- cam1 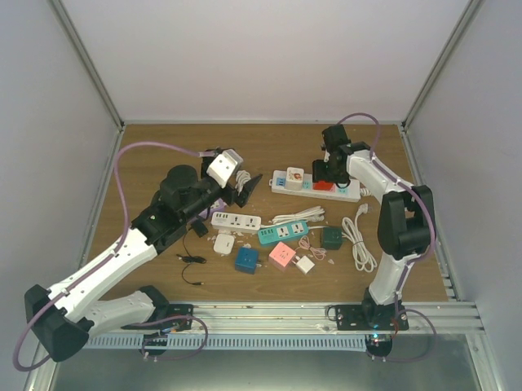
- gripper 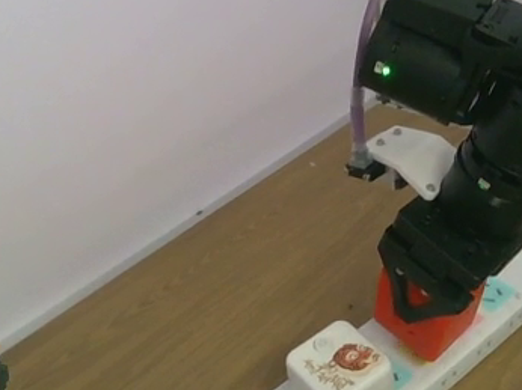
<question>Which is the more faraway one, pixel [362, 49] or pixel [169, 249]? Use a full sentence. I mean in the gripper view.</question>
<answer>Of pixel [362, 49] and pixel [169, 249], the one sitting further away is pixel [169, 249].</answer>
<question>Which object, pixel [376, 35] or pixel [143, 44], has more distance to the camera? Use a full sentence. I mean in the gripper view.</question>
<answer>Of pixel [376, 35] and pixel [143, 44], the more remote from the camera is pixel [143, 44].</answer>
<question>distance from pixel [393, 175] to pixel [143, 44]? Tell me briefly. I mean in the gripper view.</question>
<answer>Straight-line distance, pixel [393, 175] to pixel [143, 44]: 33.5 cm.</answer>
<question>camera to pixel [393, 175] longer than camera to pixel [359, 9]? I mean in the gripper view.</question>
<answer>No</answer>
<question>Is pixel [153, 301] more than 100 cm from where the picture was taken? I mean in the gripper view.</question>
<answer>No</answer>
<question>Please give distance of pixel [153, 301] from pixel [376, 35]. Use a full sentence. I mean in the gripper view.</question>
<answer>Going straight from pixel [153, 301] to pixel [376, 35] covers 39.1 cm.</answer>
